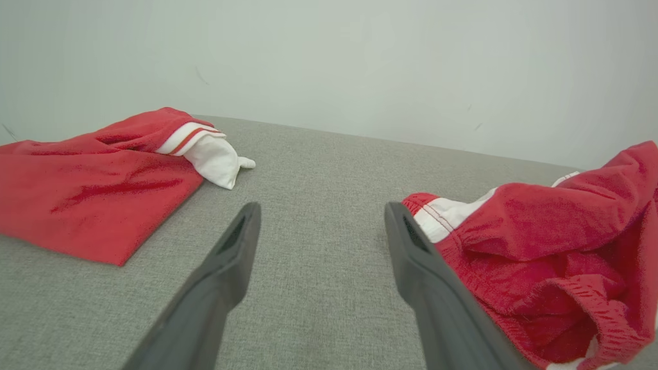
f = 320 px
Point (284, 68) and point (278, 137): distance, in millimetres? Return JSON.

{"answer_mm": 234}

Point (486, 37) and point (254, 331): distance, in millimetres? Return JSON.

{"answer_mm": 601}

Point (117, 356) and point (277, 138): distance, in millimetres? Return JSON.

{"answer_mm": 283}

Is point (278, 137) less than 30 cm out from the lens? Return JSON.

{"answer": false}

